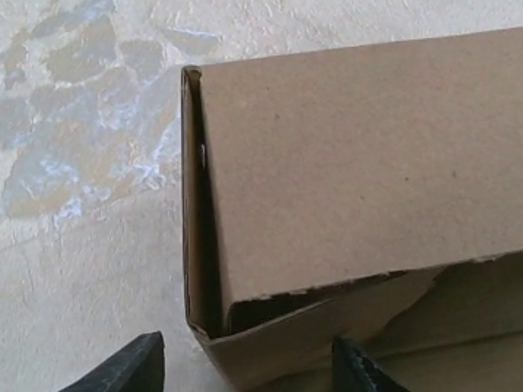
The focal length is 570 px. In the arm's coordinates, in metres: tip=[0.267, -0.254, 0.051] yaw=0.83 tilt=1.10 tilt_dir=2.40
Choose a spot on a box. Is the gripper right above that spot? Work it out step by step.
Box: at (500, 208)
Where the gripper would land: (246, 350)
Gap right in the picture ~ 0.045 m
Gap up in the picture ~ 0.018 m
Picture right, in the arm's axes = (cos(yaw), sin(yaw)) = (cos(0.83), sin(0.83)) = (0.675, 0.738)
Picture up, in the arm's axes = (-sin(yaw), cos(yaw)) = (-0.738, 0.675)
Move = gap right * picture right + gap up * picture up = 0.045 * (0.675, 0.738) + 0.018 * (-0.738, 0.675) = (0.017, 0.045) m
New position = tip + move = (0.267, -0.254) + (0.017, 0.045) = (0.284, -0.209) m
Length of the move = sqrt(0.017**2 + 0.045**2) = 0.048 m
Lined up (within 0.02 m)? 0.048 >= 0.02, so no
